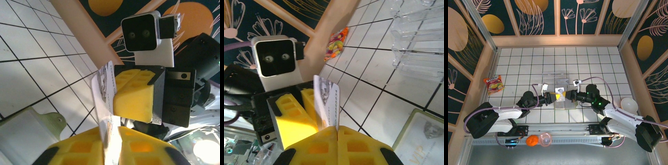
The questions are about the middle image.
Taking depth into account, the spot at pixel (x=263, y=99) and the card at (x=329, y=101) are 9.7 centimeters apart.
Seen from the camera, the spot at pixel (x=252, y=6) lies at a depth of 56.6 centimeters.
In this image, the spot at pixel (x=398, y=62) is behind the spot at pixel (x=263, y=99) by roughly 14.8 centimeters.
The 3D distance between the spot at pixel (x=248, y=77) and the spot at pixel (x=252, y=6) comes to 51.4 centimeters.
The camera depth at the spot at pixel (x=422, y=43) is 27.3 centimeters.
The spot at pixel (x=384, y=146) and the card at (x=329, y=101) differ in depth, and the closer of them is the spot at pixel (x=384, y=146).
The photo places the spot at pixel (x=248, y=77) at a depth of 21.7 centimeters.
